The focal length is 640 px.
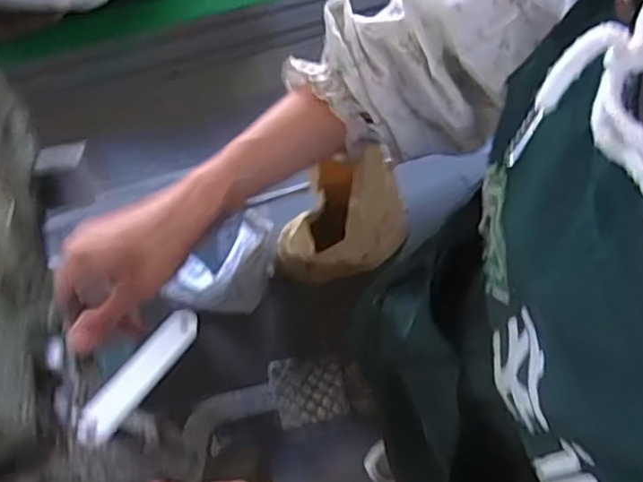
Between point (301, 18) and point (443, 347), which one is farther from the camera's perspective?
point (301, 18)

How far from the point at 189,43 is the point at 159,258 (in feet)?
1.421

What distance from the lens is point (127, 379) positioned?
36.6 cm

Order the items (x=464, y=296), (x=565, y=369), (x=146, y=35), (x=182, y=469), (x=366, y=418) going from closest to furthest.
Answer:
(x=565, y=369)
(x=464, y=296)
(x=146, y=35)
(x=182, y=469)
(x=366, y=418)

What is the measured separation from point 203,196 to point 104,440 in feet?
0.488

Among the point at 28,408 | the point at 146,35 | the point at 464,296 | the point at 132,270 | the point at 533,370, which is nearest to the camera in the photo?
the point at 28,408

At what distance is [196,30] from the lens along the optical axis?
0.733m

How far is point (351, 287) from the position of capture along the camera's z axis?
164.8cm

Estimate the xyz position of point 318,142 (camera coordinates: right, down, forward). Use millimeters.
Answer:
(-2, -64, 415)

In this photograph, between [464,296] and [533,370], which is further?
[464,296]

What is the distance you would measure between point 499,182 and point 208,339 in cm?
128.1

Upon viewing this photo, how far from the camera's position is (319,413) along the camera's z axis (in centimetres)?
126.9

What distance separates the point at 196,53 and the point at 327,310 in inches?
38.31

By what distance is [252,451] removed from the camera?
1.220 m

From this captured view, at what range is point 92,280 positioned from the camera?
1.458 ft

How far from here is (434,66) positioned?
0.388 metres

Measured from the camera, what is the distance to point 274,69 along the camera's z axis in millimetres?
883

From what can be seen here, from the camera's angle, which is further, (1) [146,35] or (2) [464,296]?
(1) [146,35]

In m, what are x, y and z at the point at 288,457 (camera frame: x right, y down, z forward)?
(-0.064, 0.422, 1.250)

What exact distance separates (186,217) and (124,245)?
4.2cm

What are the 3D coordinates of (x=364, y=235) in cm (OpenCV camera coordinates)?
(7.9, -1.1, 116.5)

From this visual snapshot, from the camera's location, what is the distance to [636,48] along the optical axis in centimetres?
18.7
